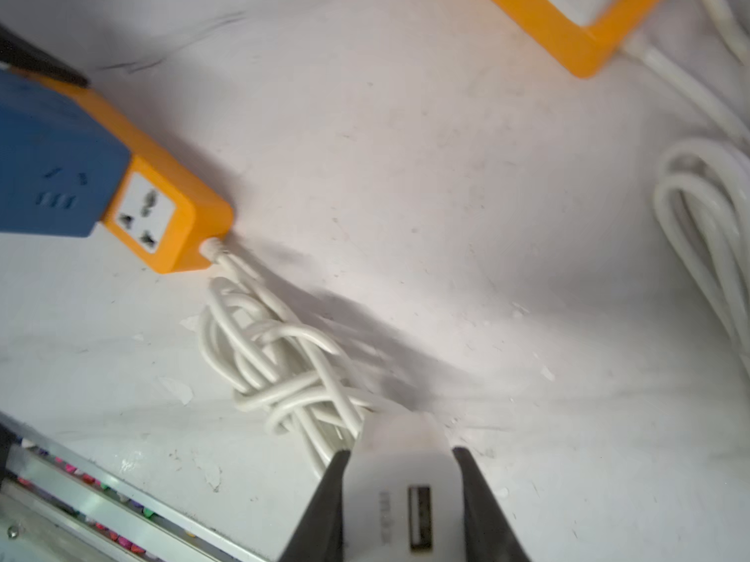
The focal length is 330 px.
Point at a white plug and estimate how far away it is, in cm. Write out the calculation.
Position in the image: (403, 489)
Edges: (342, 498), (463, 496)
Size in the image = √((463 − 342)² + (498 − 496)²) = 121 px
Physical size ≈ 2.6 cm
Distance = focal length × physical size / size in the image = 330 × 2.6 / 121 = 7.1 cm
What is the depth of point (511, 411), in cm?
19.7
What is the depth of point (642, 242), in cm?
18.1
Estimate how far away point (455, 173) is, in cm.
19.6
